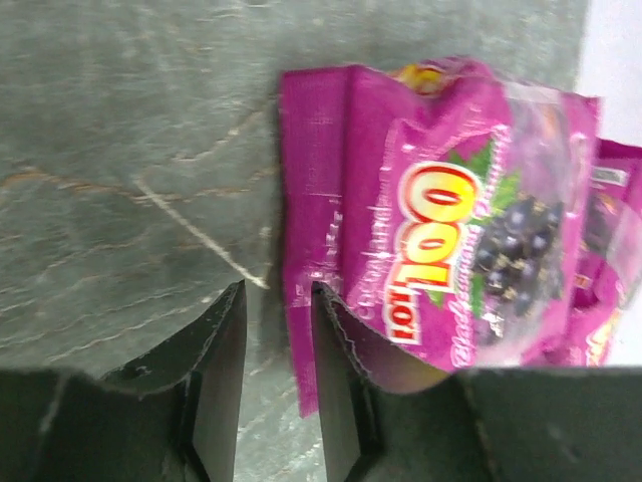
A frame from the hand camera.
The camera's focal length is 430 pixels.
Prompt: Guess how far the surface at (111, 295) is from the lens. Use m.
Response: 0.128 m.

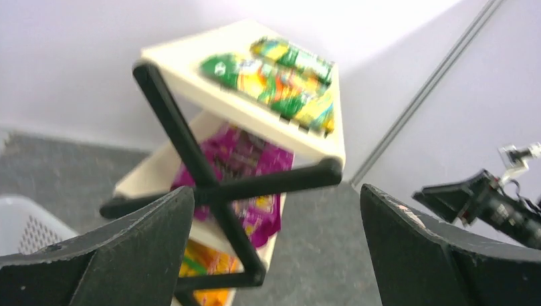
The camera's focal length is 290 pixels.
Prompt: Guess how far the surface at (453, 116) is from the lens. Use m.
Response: 0.931 m.

